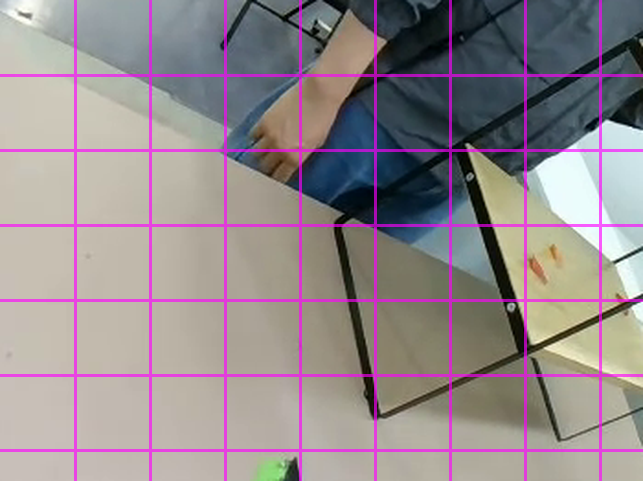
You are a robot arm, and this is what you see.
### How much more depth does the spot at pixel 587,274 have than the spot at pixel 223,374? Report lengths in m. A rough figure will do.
0.22 m

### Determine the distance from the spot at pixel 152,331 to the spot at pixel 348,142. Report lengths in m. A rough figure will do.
0.39 m

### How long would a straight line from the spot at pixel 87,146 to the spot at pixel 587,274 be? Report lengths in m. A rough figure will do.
0.52 m

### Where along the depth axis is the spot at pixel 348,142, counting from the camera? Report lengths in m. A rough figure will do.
0.76 m

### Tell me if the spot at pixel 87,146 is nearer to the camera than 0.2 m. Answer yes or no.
No

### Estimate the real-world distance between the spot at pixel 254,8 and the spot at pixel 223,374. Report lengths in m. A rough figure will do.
2.07 m

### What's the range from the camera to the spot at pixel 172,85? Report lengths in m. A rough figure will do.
1.76 m

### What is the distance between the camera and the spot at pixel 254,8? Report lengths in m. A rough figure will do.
2.30 m

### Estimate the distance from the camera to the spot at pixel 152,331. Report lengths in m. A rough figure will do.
0.43 m

